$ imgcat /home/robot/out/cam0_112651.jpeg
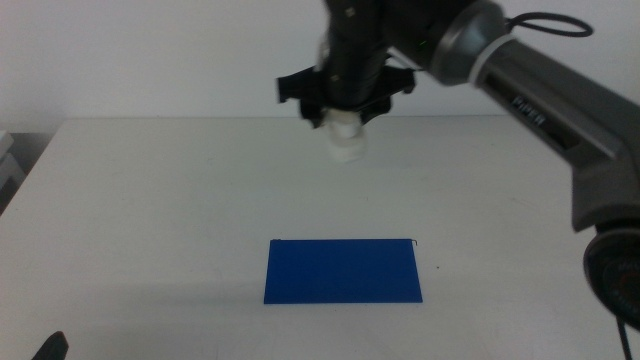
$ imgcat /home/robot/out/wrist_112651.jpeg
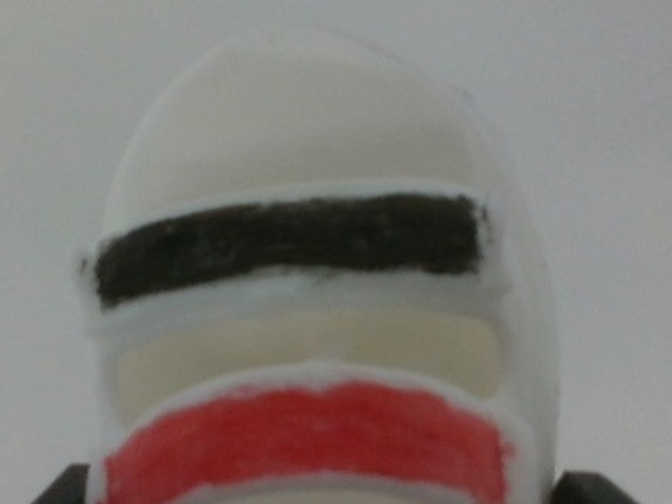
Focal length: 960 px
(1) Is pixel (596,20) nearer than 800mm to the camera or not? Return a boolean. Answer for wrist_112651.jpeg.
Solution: true
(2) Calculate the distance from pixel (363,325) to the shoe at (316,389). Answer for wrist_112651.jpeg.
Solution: 9mm
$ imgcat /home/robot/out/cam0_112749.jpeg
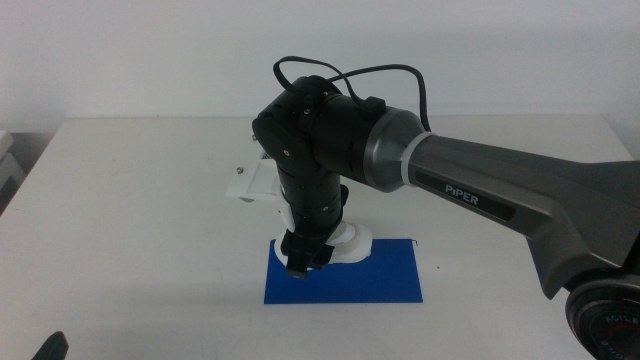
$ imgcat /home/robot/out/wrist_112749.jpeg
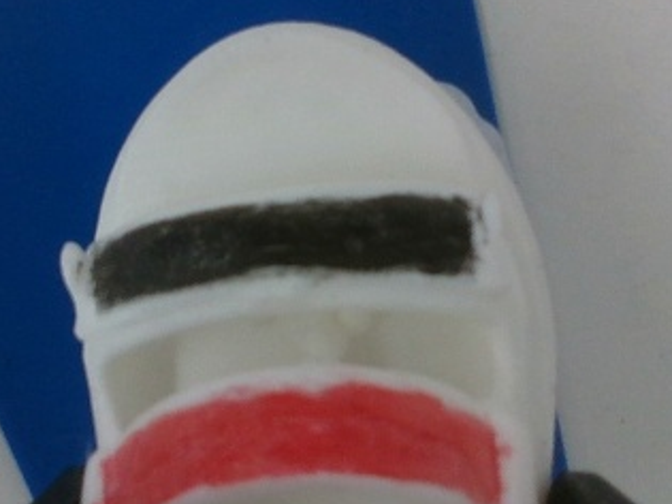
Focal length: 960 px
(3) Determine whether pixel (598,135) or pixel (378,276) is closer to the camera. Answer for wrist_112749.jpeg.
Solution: pixel (378,276)
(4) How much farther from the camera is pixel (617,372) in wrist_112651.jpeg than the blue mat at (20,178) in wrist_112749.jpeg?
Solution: 141mm
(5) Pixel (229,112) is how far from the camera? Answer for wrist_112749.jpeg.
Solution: 113mm
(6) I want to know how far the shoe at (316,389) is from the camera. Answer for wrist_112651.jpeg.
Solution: 90mm
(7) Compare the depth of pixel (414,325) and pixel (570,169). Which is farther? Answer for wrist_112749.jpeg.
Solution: pixel (570,169)
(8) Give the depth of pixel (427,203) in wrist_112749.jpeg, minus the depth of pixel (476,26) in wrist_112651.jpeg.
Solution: -209mm
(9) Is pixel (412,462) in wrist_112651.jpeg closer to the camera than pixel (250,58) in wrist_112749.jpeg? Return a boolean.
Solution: true
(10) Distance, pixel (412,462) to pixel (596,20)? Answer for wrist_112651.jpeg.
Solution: 245mm
